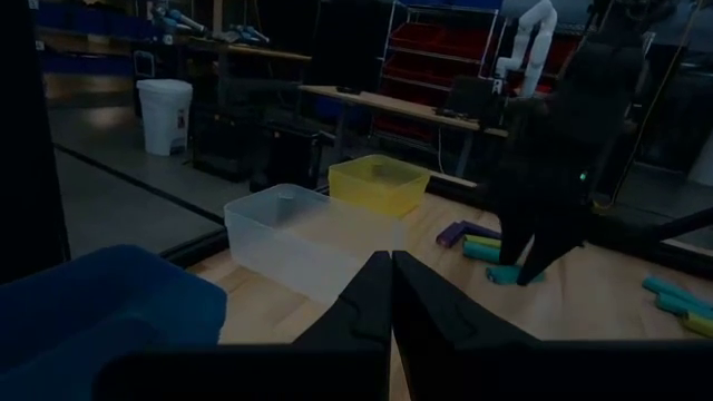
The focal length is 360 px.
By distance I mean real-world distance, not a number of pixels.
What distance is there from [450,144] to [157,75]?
2952 millimetres

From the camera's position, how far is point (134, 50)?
351.6cm

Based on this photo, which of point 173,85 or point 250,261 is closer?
point 250,261

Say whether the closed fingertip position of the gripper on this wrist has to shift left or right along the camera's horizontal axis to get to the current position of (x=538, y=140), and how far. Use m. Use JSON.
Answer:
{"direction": "right", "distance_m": 0.167}

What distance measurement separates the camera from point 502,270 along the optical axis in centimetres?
47.4

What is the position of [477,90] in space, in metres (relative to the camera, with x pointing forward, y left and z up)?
(2.835, -0.934, 0.893)

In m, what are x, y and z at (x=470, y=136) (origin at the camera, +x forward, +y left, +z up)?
(2.865, -0.888, 0.537)

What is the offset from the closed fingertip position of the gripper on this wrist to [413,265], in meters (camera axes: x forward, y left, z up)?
(-0.016, -0.004, 0.003)

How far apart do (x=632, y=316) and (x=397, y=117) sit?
3482 mm

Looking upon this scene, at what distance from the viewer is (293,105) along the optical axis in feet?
13.245

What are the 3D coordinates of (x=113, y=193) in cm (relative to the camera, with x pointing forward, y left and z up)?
(237.1, 162.9, 7.1)

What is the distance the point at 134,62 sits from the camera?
3.544 m

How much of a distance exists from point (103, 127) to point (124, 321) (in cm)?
421.4

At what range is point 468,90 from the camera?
2904 mm

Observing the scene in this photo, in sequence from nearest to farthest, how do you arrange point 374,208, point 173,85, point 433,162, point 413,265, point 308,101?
point 413,265, point 374,208, point 173,85, point 433,162, point 308,101

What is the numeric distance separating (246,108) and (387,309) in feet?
11.188

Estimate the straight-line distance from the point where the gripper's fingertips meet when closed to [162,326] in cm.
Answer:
27.8

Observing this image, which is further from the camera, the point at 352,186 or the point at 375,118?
the point at 375,118

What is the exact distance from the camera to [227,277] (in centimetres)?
39.3

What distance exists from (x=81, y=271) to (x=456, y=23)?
398.6 cm

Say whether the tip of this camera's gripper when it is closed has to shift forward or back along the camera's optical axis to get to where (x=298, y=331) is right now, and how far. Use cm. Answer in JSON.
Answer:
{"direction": "forward", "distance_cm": 22.9}

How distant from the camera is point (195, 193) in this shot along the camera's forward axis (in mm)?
2589

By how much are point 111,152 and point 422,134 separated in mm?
2843

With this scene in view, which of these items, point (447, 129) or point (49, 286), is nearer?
point (49, 286)

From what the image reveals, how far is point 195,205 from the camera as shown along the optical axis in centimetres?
238.3

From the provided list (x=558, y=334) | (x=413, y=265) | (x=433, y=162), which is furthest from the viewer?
(x=433, y=162)

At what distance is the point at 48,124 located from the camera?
3.949 ft
